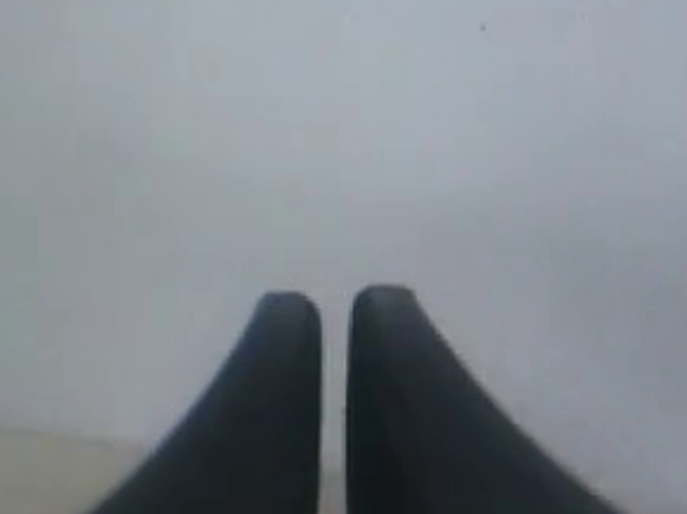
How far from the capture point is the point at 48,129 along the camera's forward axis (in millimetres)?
654

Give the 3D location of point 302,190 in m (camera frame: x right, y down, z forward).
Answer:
(-0.024, -0.038, 0.675)

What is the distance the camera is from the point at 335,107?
66.2 centimetres

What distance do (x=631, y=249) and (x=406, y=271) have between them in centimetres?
13.5

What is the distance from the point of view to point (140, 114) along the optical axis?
25.79 inches

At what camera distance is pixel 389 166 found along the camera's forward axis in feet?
2.214

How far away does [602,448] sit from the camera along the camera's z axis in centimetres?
73.8

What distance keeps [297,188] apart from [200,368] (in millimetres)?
122

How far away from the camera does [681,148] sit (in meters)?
0.685

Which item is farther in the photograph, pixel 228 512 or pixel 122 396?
pixel 122 396

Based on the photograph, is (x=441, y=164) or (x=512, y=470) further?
(x=441, y=164)

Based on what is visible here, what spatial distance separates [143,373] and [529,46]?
295 millimetres

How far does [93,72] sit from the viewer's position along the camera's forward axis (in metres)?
0.646

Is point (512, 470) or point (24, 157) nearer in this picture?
point (512, 470)

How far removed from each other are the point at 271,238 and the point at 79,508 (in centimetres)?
17.7

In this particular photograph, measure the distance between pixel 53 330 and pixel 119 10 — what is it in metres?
0.191

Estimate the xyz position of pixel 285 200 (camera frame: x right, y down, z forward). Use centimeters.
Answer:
(-3.4, -3.3, 67.6)

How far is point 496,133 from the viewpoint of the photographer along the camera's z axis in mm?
674

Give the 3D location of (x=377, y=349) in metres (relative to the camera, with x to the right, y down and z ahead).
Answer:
(0.003, 0.008, 0.105)

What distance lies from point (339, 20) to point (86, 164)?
166mm

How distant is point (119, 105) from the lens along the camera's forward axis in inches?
25.69
